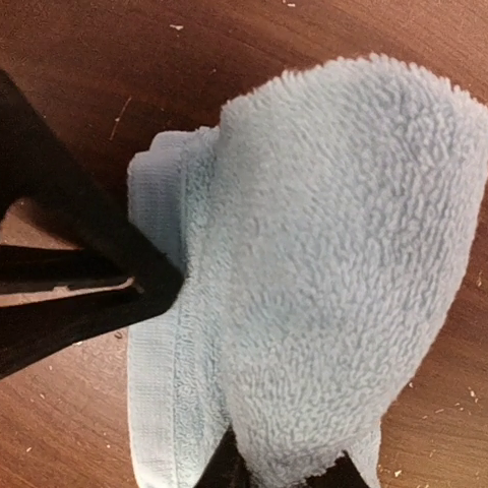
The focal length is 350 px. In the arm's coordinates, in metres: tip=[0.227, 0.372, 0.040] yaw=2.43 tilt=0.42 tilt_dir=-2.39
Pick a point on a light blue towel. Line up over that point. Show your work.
Light blue towel: at (315, 218)
Spot straight below the gripper: (280, 426)
Error right in the image: about 0.008 m
Error up in the image: about 0.060 m
Image right, in the arm's axes = (cos(yaw), sin(yaw)) = (cos(2.43), sin(2.43)) = (-0.757, 0.653)
Image up, in the arm's axes = (-sin(yaw), cos(yaw)) = (-0.653, -0.757)
Move = error right * image right + error up * image up = 0.008 * (-0.757, 0.653) + 0.060 * (-0.653, -0.757) = (-0.045, -0.040) m
Goal = tip + move = (0.227, 0.372) + (-0.045, -0.040) = (0.182, 0.332) m
Length of the move = sqrt((-0.045)^2 + (-0.040)^2) = 0.060 m
Already lined up (within 0.02 m)? 0.060 >= 0.02, so no
